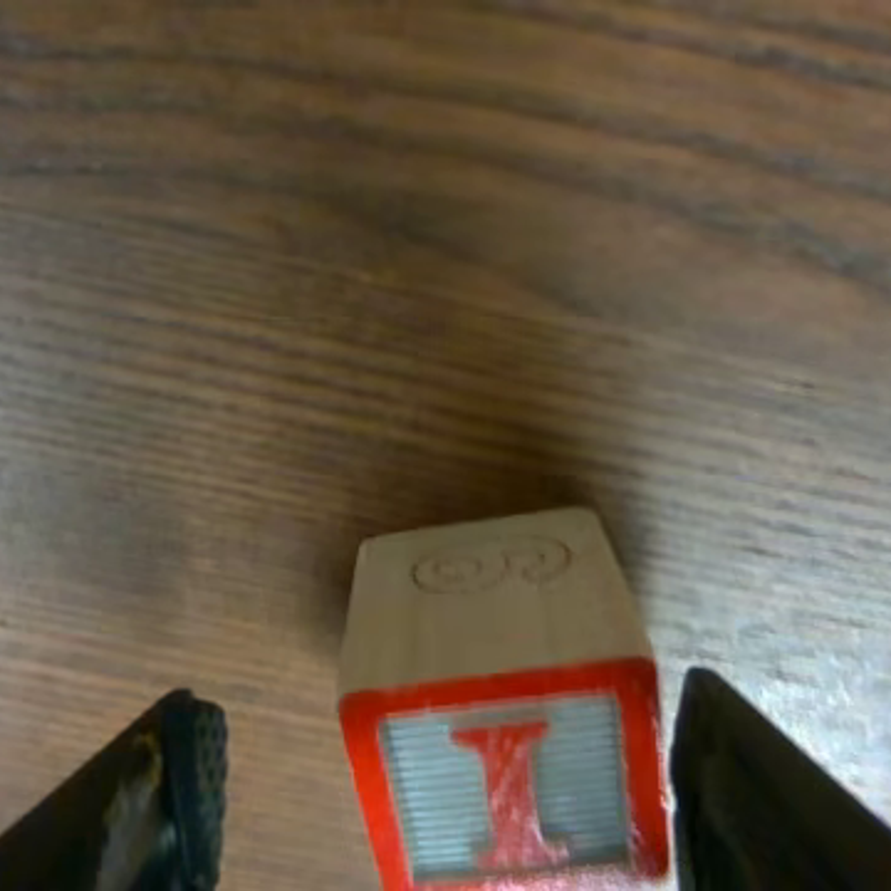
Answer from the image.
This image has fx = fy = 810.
<question>L/R offset to the block at <498, 659> from the tips? Give it in cm. Number only. Count right as positive.</question>
<answer>0.8</answer>
<question>distance from camera to the block at <498, 659>? Give it in cm. Number only.</question>
<answer>7.6</answer>
